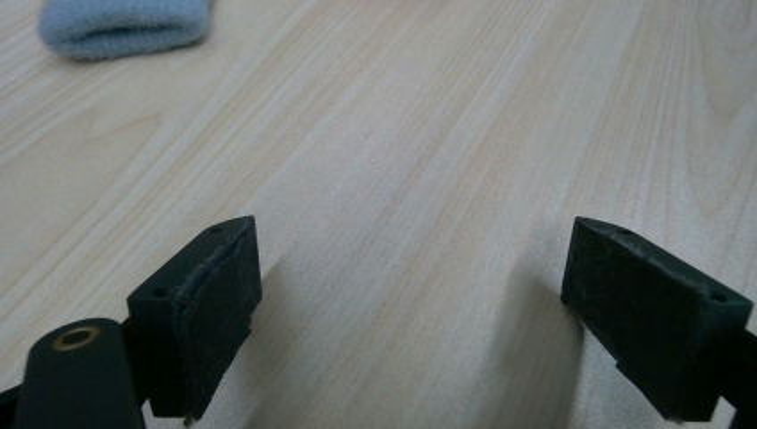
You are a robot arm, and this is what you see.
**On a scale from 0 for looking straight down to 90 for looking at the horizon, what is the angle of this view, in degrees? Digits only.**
28

